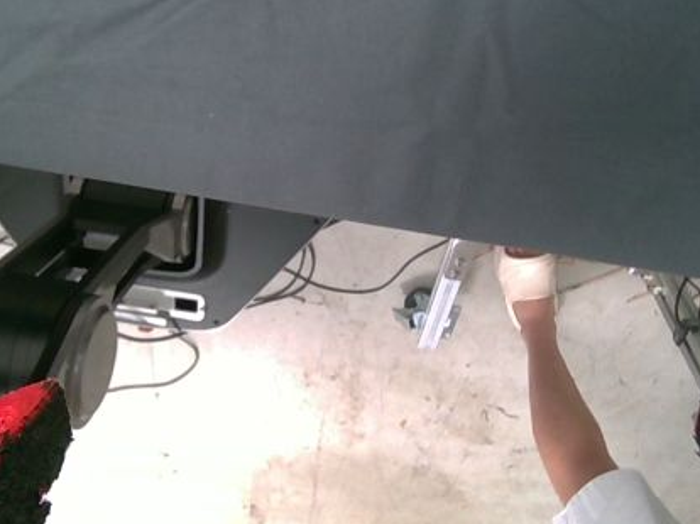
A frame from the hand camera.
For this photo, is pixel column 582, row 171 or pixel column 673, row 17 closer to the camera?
Pixel column 673, row 17.
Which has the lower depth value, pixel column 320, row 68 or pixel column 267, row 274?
Pixel column 320, row 68.
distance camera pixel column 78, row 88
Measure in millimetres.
Approx. 248 mm.
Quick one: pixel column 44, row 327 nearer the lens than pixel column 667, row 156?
No.
